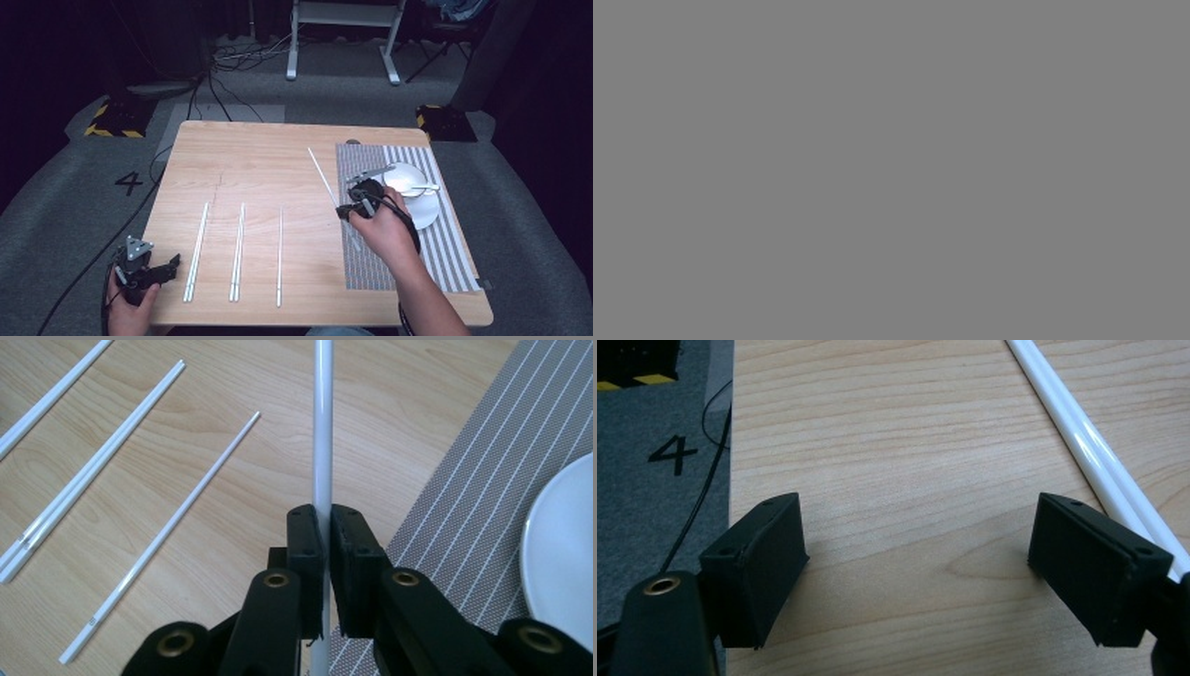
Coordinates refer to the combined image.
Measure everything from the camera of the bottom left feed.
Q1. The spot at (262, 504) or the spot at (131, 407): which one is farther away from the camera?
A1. the spot at (131, 407)

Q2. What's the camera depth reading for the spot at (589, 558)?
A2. approx. 0.206 metres

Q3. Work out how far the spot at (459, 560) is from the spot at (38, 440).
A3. approx. 0.389 metres

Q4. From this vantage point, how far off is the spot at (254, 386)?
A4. approx. 0.283 metres

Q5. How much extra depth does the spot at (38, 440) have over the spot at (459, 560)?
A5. approx. 0.073 metres

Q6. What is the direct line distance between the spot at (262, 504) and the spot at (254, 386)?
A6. approx. 0.116 metres

